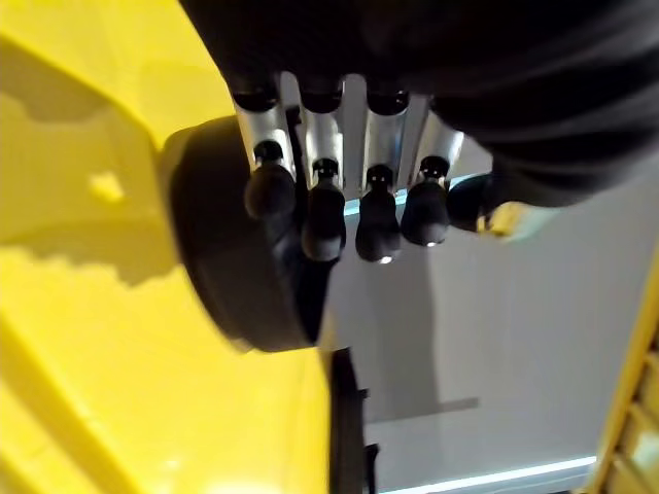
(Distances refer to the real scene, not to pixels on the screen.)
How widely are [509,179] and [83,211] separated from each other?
0.128m

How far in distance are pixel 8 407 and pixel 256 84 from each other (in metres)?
0.102

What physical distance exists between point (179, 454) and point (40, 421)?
0.210 ft

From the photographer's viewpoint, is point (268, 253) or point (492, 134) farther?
point (268, 253)

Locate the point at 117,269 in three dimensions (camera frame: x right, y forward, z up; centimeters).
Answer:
(-7.9, 11.7, -0.1)

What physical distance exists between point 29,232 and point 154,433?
0.082 m

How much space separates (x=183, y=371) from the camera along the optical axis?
145 millimetres

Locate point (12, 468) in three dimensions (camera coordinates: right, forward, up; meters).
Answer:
(-0.079, 0.076, -0.049)

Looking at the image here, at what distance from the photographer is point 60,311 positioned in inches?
3.64

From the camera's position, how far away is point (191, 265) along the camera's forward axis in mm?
164

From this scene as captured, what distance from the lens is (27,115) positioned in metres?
0.091

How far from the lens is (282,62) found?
71 mm

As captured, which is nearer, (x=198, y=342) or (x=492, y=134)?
(x=492, y=134)

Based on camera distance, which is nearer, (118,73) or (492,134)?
(492,134)

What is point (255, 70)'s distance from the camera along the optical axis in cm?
7.8

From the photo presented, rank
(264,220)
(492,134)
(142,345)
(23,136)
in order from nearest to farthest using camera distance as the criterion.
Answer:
(492,134) → (23,136) → (142,345) → (264,220)

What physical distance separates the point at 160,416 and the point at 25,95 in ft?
0.378

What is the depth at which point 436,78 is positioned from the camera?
0.055 m

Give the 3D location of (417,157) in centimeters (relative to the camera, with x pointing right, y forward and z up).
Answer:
(2.7, 10.7, 3.6)

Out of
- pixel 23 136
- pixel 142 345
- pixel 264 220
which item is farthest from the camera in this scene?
pixel 264 220

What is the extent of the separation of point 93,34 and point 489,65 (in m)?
0.149

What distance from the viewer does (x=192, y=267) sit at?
164 mm

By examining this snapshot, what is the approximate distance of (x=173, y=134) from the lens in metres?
0.168
